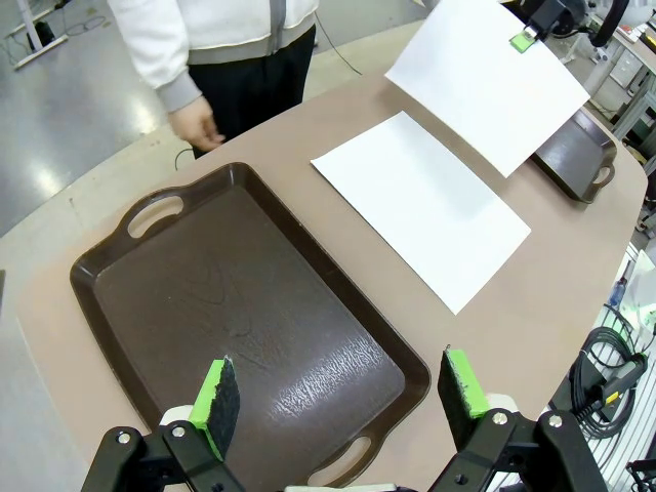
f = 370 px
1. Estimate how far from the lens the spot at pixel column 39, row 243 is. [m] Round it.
1.35 m
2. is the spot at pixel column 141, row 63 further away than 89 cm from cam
no
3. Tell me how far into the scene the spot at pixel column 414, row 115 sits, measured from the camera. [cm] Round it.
61 cm
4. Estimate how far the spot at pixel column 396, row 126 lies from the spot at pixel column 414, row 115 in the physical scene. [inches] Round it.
2 in
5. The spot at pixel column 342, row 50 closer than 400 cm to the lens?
yes
